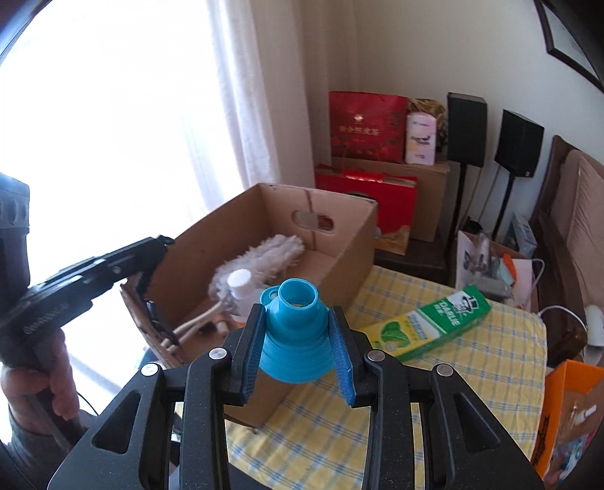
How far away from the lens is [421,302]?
347mm

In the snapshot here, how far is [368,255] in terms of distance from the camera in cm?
36.1

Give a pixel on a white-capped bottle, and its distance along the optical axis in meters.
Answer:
[242,288], 0.245 meters

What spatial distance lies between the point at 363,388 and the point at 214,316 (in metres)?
0.309

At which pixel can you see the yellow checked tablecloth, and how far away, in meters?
[471, 361], 0.243 meters

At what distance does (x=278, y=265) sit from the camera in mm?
403

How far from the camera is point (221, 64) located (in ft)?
1.099

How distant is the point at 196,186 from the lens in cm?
40.2

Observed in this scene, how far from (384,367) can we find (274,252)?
0.357 m

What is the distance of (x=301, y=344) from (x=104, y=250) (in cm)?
42.2

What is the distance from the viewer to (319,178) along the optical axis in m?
0.663

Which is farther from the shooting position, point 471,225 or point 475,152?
point 471,225

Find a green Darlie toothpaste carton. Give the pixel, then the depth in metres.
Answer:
(433,323), 0.270 metres

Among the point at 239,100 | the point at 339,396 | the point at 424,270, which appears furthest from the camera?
the point at 424,270

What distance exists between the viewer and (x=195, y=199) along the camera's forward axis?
0.423m

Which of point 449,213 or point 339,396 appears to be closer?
point 339,396

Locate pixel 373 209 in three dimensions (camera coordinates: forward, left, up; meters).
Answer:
(0.322, -0.113, 0.058)

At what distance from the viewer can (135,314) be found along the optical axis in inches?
8.95

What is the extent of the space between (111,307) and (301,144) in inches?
22.27

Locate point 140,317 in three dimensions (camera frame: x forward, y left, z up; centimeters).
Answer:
(23.9, 19.9, -8.7)

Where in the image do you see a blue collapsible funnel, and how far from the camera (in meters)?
(295, 328), 0.105 meters
